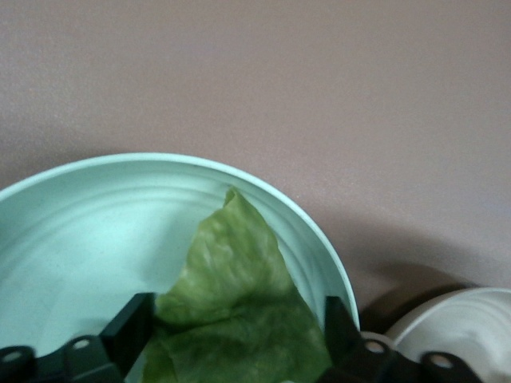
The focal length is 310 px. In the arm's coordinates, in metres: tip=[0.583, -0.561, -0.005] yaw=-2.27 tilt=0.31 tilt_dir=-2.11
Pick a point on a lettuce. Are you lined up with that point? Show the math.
Lettuce: at (235, 321)
Where the gripper would land: (238, 311)
Error right in the image ≈ -0.008 m
Error up in the image ≈ 0.008 m (as if seen from straight overhead; perspective puts the point's pixel below the landing spot)
Image right, in the arm's axes = (cos(yaw), sin(yaw)) = (cos(-2.27), sin(-2.27)) = (-0.644, -0.765)
Image up, in the arm's axes = (-sin(yaw), cos(yaw)) = (0.765, -0.644)
Move = error right · image right + error up · image up = -0.008 · (-0.644, -0.765) + 0.008 · (0.765, -0.644) = (0.011, 0.001) m
Goal = tip + move = (0.583, -0.561) + (0.011, 0.001) = (0.594, -0.560) m
Length of the move = √(0.011² + 0.001²) = 0.011 m
Lined up (within 0.02 m)? 0.011 < 0.02, so yes
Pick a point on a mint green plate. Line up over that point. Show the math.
Mint green plate: at (97, 230)
Where the gripper would land: (238, 311)
Error right in the image ≈ -0.065 m
Error up in the image ≈ 0.049 m
Image right, in the arm's axes = (cos(yaw), sin(yaw)) = (cos(-2.27), sin(-2.27)) = (-0.644, -0.765)
Image up, in the arm's axes = (-sin(yaw), cos(yaw)) = (0.765, -0.644)
Move = error right · image right + error up · image up = -0.065 · (-0.644, -0.765) + 0.049 · (0.765, -0.644) = (0.079, 0.018) m
Goal = tip + move = (0.583, -0.561) + (0.079, 0.018) = (0.662, -0.543) m
Length of the move = √(0.079² + 0.018²) = 0.081 m
Lined up before moving (within 0.02 m)? 0.081 ≥ 0.02, so no
